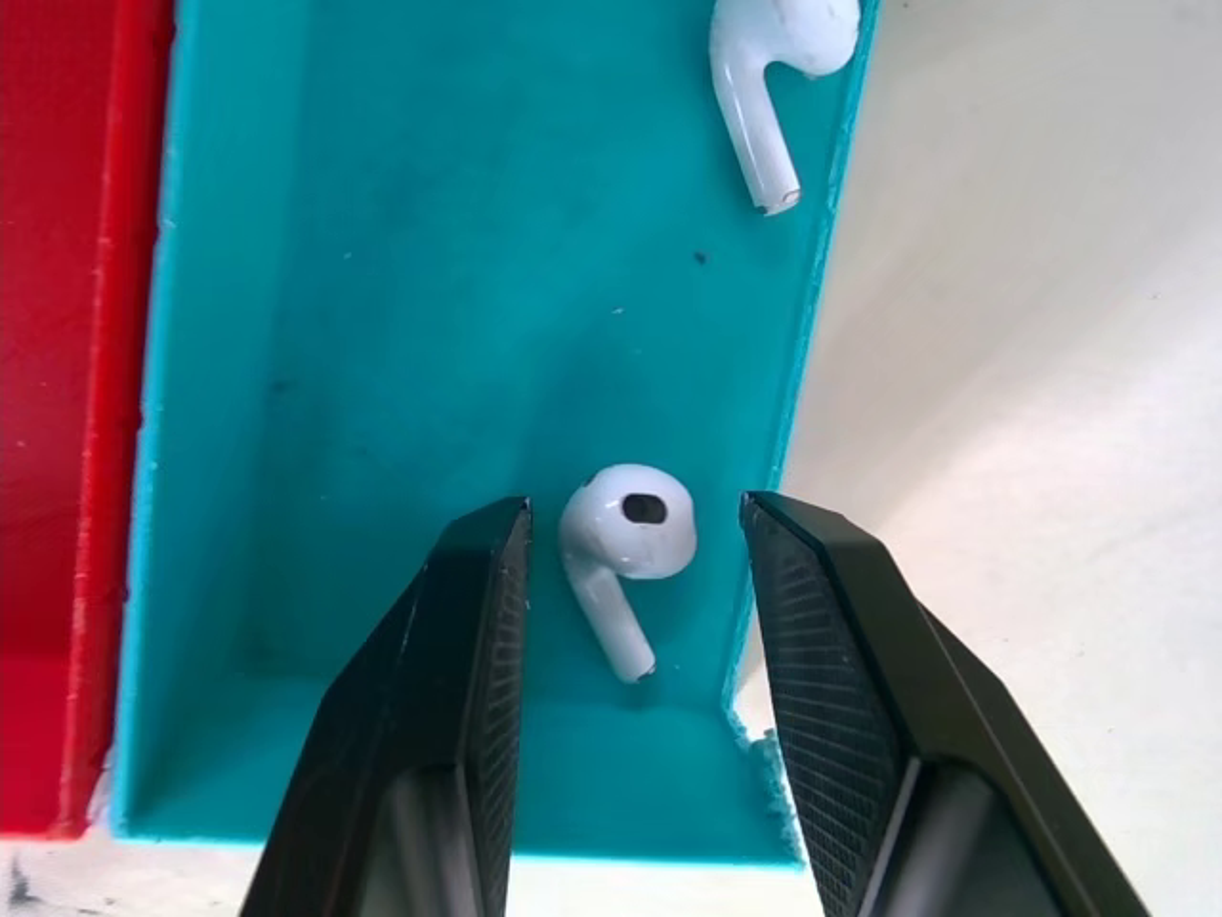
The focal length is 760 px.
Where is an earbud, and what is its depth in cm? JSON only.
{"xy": [625, 539], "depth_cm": 10.7}
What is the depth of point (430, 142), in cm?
10.9
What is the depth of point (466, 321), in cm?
11.4
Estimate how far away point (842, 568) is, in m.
0.07
